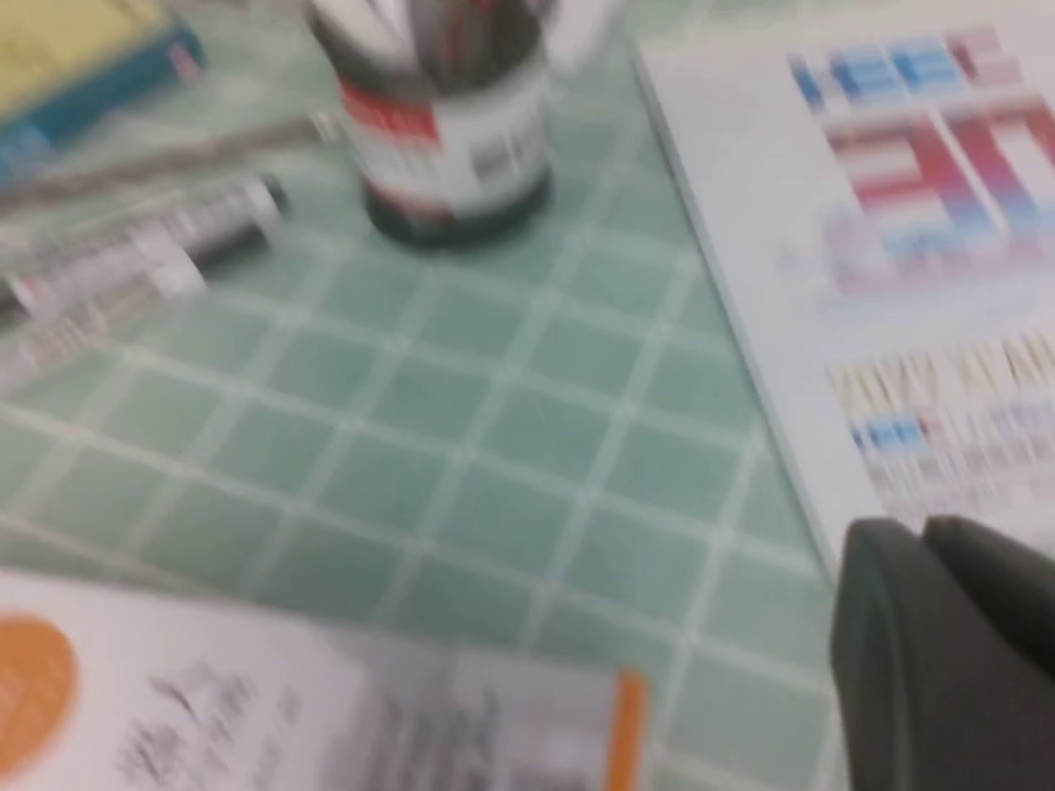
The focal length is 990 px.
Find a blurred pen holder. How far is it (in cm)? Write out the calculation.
Location: (454, 142)
Edges: (345, 122), (544, 122)
Span in the image = 544 - 345 = 199 px
True span ≈ 7.6 cm
Depth = focal length × true span / span in the image = 990 × 7.6 / 199 = 37.8 cm
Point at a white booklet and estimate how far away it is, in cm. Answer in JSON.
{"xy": [923, 249], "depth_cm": 38.0}
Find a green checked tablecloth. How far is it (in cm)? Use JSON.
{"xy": [495, 447], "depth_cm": 35.9}
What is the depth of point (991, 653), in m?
0.081
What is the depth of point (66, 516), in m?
0.353
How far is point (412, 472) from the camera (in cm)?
35.5
